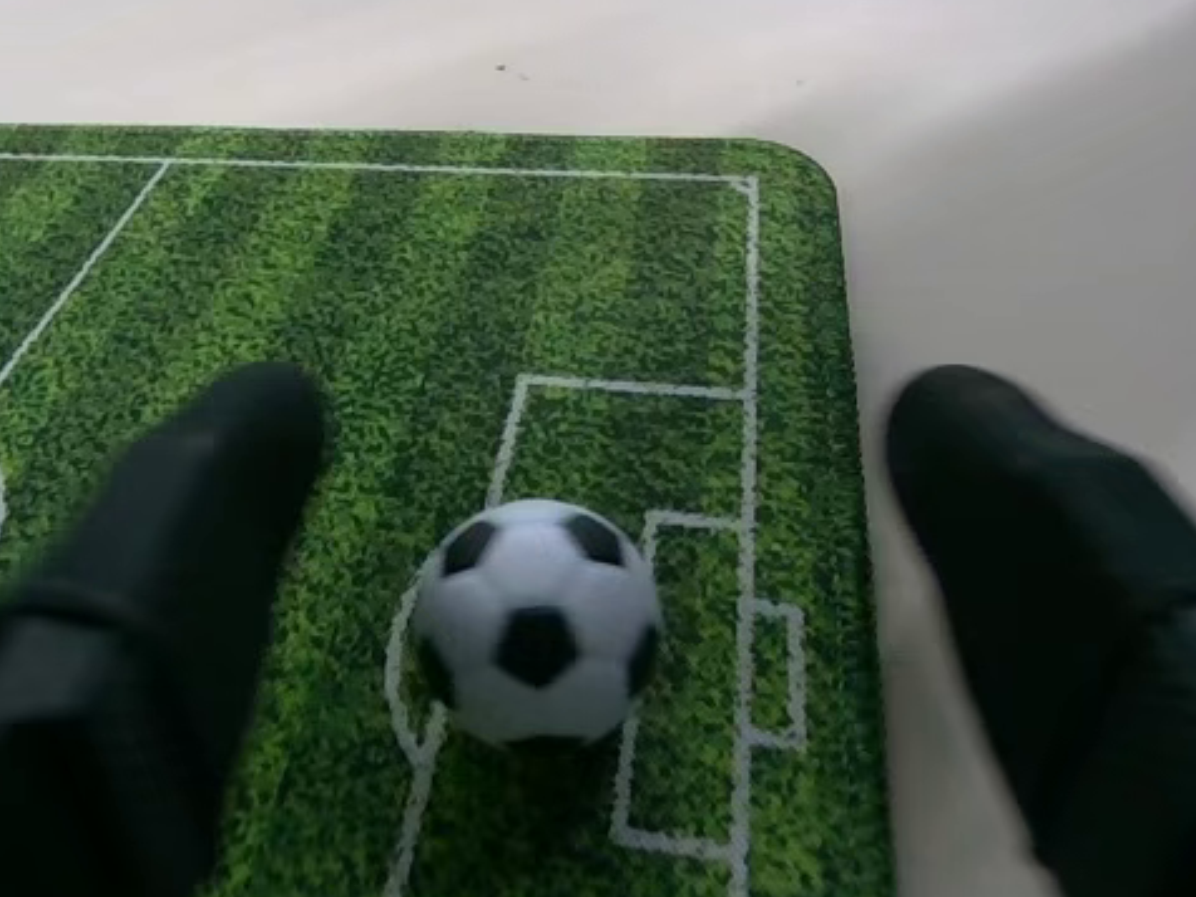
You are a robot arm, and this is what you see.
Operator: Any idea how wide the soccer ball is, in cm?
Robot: approx. 2.5 cm
